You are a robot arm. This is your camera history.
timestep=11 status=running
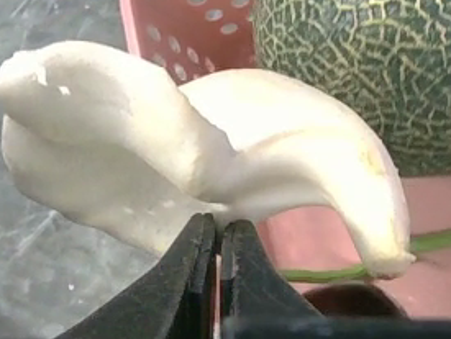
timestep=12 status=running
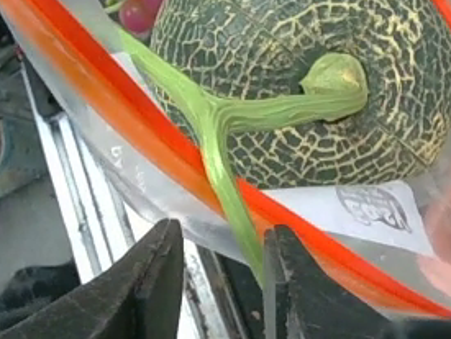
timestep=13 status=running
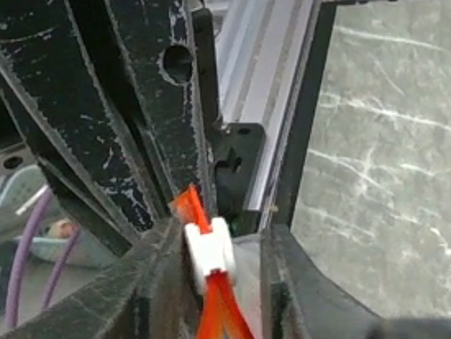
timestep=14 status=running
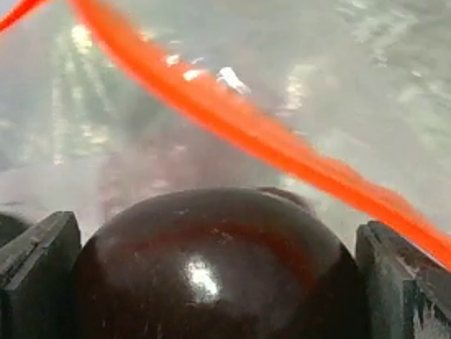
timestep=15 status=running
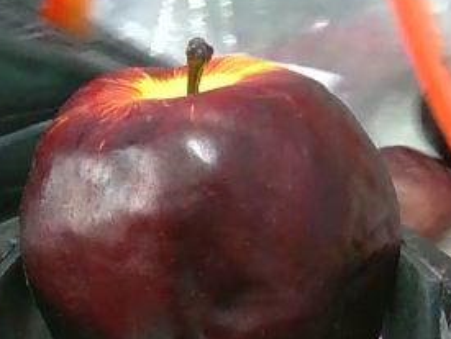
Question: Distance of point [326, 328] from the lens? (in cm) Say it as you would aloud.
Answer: Eleven centimetres.

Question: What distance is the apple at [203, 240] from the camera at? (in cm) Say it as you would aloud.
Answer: Ten centimetres.

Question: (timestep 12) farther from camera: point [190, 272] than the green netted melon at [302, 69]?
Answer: Yes.

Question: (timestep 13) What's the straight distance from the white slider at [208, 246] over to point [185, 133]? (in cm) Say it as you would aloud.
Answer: Three centimetres.

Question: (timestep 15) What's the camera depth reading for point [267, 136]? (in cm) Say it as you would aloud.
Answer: Ten centimetres.

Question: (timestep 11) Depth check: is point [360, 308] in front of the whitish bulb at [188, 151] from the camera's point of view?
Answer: No.

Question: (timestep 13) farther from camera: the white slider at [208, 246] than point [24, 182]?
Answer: No.

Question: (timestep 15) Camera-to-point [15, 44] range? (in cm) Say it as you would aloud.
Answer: Fourteen centimetres.

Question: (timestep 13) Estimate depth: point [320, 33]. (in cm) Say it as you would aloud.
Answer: Sixty-one centimetres.

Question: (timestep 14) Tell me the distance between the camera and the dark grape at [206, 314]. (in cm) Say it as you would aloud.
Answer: Eleven centimetres.

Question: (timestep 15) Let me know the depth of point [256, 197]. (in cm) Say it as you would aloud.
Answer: Ten centimetres.

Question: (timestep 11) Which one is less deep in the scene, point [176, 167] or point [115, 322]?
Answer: Point [115, 322].

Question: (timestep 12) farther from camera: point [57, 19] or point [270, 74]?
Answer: Point [270, 74].

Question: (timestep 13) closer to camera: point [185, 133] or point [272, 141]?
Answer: Point [185, 133].

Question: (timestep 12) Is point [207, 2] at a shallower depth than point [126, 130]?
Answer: No.

